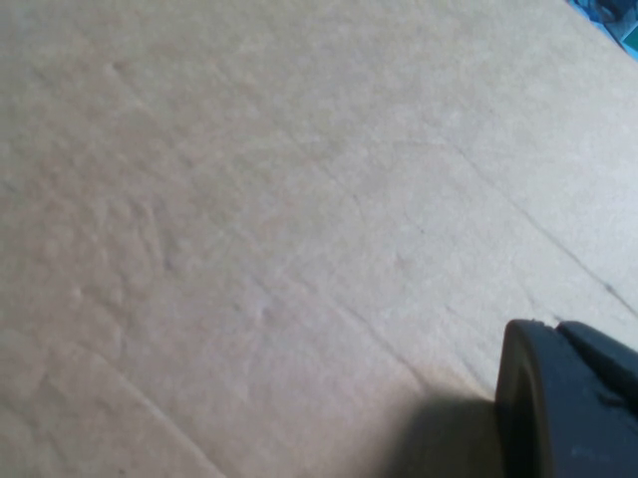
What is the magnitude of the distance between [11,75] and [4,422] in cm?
10.3

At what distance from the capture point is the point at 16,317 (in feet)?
0.468

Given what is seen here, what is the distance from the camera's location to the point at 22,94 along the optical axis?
0.176m

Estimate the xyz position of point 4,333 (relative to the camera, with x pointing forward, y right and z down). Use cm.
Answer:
(14.0, -7.2, 2.0)

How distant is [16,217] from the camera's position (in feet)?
0.511

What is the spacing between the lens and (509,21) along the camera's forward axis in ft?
1.033

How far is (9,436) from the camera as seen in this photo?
13.0 cm

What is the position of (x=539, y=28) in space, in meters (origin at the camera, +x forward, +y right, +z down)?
(0.325, 0.116, -0.115)

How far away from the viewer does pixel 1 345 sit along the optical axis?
0.139 meters

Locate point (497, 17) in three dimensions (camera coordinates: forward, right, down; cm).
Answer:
(31.3, 9.0, -11.7)

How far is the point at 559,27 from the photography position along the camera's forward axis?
0.337 meters

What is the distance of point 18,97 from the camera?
0.176 meters

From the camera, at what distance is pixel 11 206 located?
0.516ft
